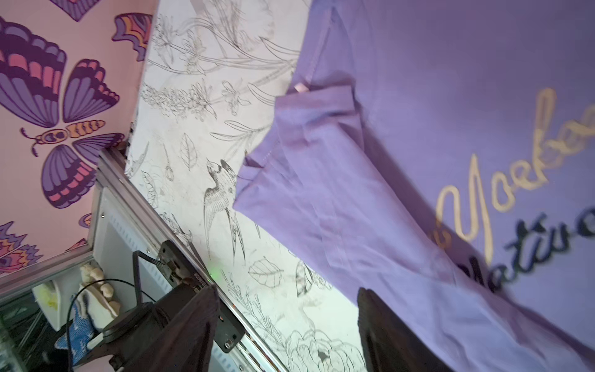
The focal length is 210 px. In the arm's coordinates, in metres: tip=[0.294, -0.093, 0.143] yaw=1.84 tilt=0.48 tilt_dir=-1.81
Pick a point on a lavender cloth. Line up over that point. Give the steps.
Lavender cloth: pixel (445, 71)
Spot straight below the gripper: (342, 204)
Gap right in the image ≈ 0.072 m
Gap up in the image ≈ 0.110 m
Image right, in the arm's axes = (cos(yaw), sin(yaw)) = (cos(1.84), sin(1.84)) = (-0.266, 0.964)
Image up, in the arm's axes = (-sin(yaw), cos(yaw)) = (-0.964, -0.266)
Move = gap right × image right + gap up × image up = 0.072 × (-0.266, 0.964) + 0.110 × (-0.964, -0.266) = (-0.125, 0.040) m
Target = tip + move = (0.294, -0.093) + (-0.125, 0.040) = (0.169, -0.053) m
Distance to move = √((-0.125)² + 0.040²) = 0.131 m
Already lined up (within 0.02 m)? 0.131 ≥ 0.02, so no
